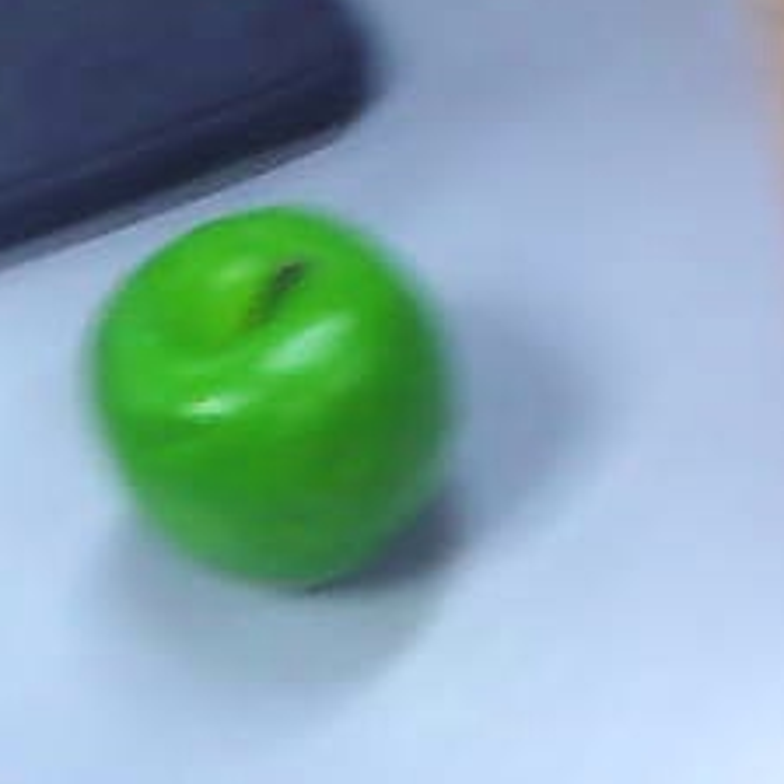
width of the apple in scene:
8.2 centimetres
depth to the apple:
32.3 centimetres
